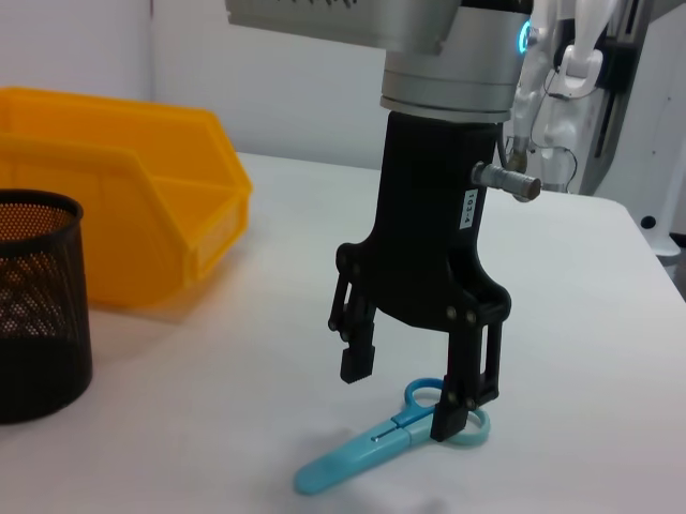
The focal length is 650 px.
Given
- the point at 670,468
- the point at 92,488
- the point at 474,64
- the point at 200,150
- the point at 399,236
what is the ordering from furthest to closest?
the point at 200,150
the point at 670,468
the point at 92,488
the point at 399,236
the point at 474,64

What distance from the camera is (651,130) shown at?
193.2cm

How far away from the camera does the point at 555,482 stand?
1.124 ft

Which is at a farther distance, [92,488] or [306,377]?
[306,377]

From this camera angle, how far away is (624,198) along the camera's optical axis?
2.03m

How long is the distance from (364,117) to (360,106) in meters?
0.01

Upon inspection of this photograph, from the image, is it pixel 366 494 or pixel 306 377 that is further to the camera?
pixel 306 377

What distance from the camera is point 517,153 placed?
2526mm

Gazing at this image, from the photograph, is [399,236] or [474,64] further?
[399,236]

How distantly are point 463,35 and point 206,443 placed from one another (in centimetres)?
24.0

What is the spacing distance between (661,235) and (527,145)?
0.65 m

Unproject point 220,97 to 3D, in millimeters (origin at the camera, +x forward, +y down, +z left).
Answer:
(879, -217, 155)

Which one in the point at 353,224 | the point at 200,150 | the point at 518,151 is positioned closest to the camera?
the point at 200,150

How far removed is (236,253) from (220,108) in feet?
1.22

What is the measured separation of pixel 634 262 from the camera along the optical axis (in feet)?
2.06

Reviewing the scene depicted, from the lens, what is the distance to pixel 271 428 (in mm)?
362

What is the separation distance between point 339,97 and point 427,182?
2.027ft

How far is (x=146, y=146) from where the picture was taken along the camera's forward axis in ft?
1.78

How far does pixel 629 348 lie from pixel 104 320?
1.227 ft

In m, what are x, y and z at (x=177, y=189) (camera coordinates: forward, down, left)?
(0.549, -0.059, 0.133)

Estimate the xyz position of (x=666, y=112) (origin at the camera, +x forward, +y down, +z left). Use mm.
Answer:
(1903, -424, -953)

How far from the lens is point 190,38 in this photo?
0.85 metres

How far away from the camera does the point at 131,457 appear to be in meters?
0.33
